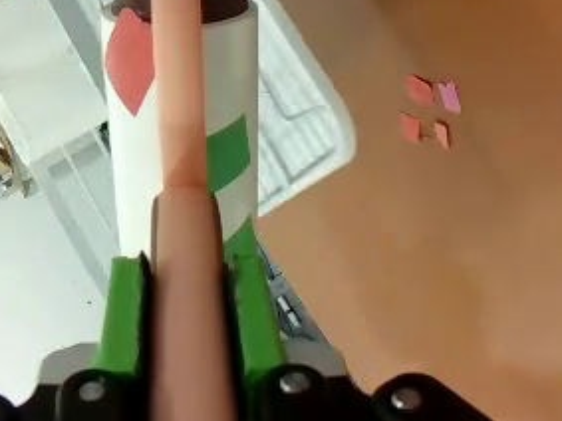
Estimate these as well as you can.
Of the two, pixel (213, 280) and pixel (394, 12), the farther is pixel (394, 12).
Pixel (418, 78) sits 62.0 cm from the camera.
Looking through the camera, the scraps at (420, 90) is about 62.7 cm away.
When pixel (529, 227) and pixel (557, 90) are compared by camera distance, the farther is pixel (529, 227).
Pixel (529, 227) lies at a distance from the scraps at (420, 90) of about 15.5 cm.
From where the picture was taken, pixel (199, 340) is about 12.3 cm away.
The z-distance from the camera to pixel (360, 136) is 76.4 cm.
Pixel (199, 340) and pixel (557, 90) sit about 43.6 cm from each other.
